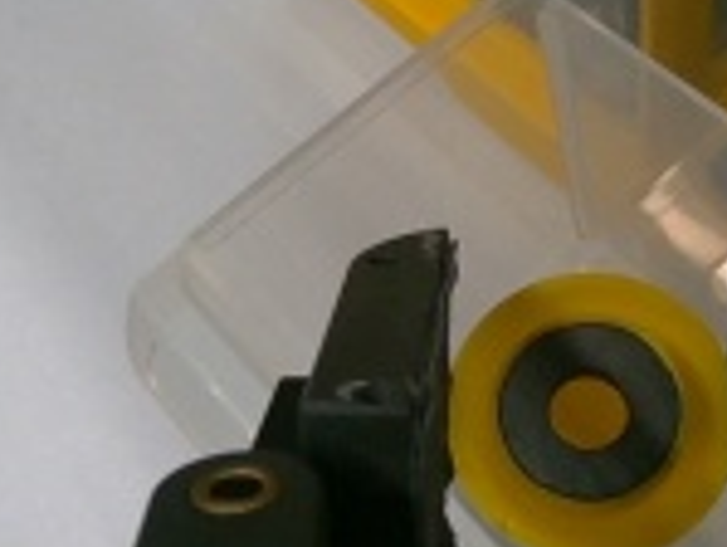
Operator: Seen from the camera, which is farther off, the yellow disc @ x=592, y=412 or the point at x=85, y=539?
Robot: The point at x=85, y=539.
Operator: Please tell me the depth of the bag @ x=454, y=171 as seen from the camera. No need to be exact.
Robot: This photo doesn't show any bag.
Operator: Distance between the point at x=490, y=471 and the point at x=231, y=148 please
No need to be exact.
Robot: approx 8 inches
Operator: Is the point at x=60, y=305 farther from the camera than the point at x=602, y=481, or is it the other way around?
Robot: That's the point at x=60, y=305.
